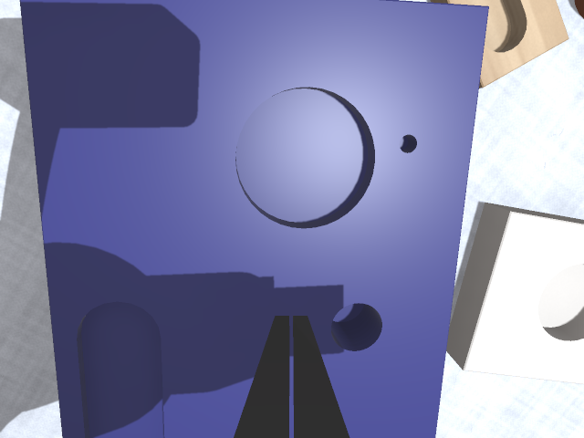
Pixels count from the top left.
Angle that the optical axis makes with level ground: 75 deg
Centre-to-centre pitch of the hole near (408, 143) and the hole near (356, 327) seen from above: 6.6 centimetres
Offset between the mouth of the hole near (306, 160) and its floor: 0.9 centimetres
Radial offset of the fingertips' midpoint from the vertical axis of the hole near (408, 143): 6.6 centimetres
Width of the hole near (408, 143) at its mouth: 0.6 centimetres
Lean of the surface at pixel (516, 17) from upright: 0 deg
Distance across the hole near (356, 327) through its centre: 1.9 centimetres
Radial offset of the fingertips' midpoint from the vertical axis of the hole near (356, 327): 3.0 centimetres
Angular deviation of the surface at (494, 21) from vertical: 90 deg
